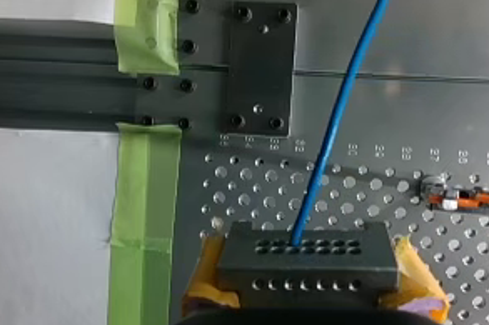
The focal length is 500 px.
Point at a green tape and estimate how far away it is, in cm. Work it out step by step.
Location: (149, 144)
Opposite edges: (112, 246), (170, 250)
Size in the image = √((170 - 112)² + (250 - 246)²) = 58 px
Real size ≈ 4.8 cm
Depth = focal length · real size / size in the image = 500 · 4.8 / 58 = 41.4 cm
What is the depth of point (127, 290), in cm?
40.2
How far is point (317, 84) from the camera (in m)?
0.378
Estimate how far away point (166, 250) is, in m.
0.397
